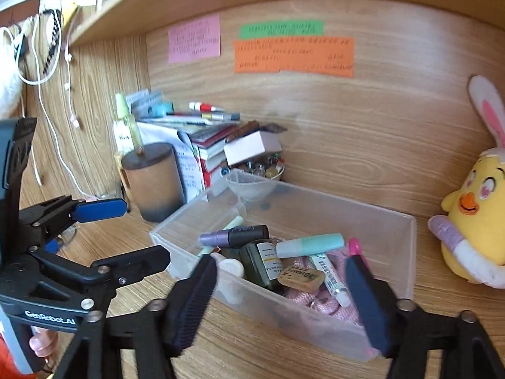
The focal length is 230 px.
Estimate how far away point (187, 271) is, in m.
0.227
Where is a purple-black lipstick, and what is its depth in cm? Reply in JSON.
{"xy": [234, 236], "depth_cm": 25.7}
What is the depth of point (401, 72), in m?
0.257
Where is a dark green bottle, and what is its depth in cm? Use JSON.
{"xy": [261, 262], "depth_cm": 22.4}
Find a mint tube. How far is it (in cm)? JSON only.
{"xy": [309, 245], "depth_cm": 23.5}
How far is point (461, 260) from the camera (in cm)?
18.9
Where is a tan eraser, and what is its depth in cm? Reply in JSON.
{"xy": [301, 277], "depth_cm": 19.8}
